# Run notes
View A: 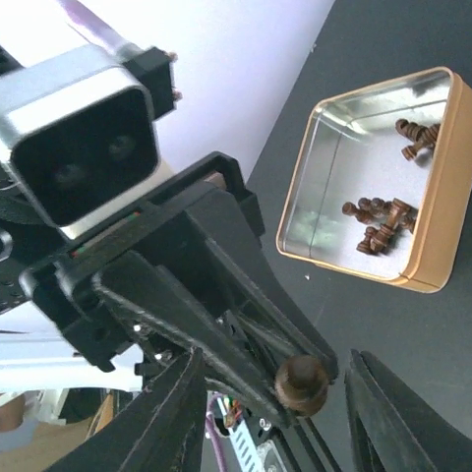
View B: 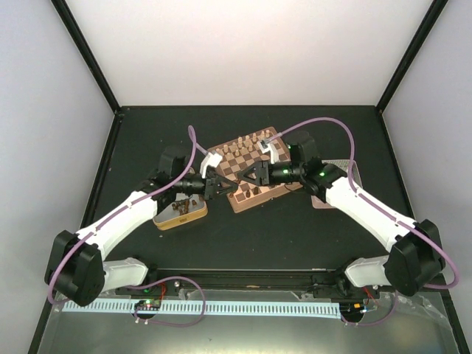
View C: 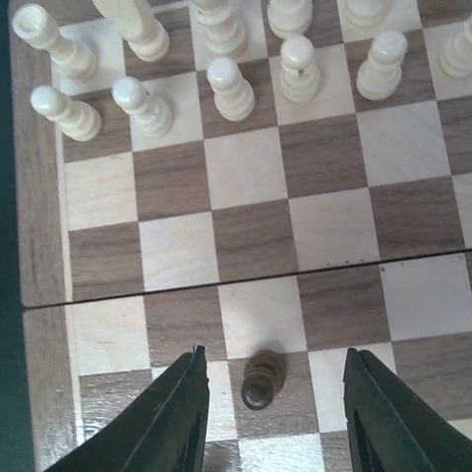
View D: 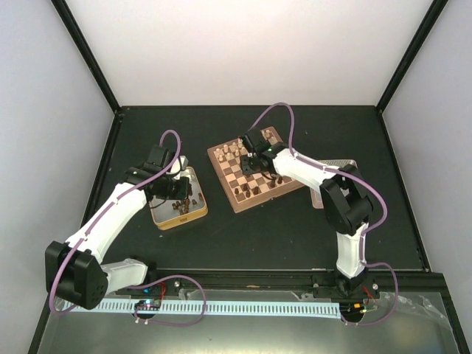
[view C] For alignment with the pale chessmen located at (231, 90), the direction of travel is left.
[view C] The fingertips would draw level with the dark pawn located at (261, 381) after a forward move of 16 mm.
